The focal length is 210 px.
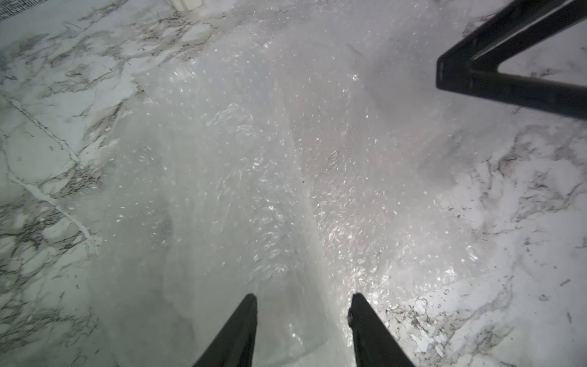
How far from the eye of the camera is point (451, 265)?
7.51 inches

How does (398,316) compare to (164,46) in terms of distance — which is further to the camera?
(164,46)

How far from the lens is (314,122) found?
23.1 cm

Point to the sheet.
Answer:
(285, 190)

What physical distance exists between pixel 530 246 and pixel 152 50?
0.470 m

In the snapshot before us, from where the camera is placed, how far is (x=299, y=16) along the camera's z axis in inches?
10.79

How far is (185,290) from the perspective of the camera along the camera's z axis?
18.8cm

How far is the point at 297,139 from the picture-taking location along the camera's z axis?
0.740ft

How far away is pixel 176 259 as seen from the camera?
0.195 meters

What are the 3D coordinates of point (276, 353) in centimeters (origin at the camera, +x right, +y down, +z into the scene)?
(-2.0, 13.2, 17.4)

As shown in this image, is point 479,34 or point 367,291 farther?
point 367,291

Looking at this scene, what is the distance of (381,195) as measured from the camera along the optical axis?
208 mm

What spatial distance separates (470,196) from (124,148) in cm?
37.2

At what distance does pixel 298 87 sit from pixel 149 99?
0.179 meters

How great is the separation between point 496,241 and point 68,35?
0.554 metres

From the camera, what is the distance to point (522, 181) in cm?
21.2

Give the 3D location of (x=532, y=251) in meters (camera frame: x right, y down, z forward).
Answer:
(0.219, 0.057, 0.194)

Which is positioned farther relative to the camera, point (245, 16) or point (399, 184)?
point (245, 16)
